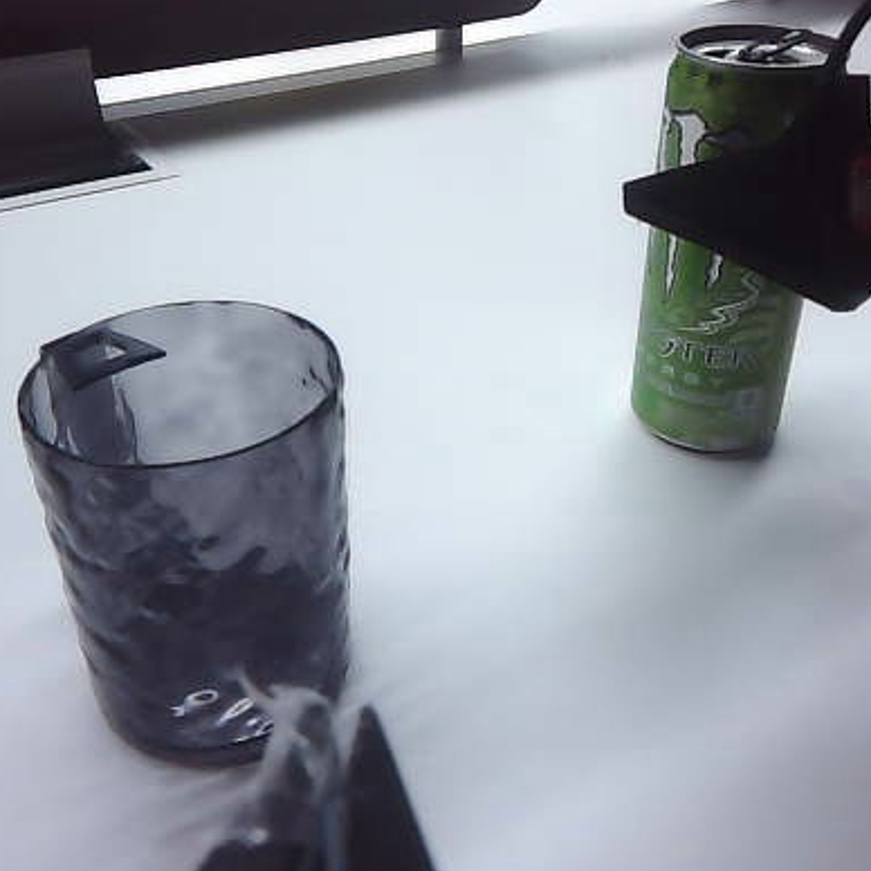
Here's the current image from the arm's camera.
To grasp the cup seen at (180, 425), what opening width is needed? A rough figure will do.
70 millimetres
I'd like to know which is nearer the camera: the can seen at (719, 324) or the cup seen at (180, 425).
the cup
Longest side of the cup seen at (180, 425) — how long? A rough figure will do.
119 millimetres
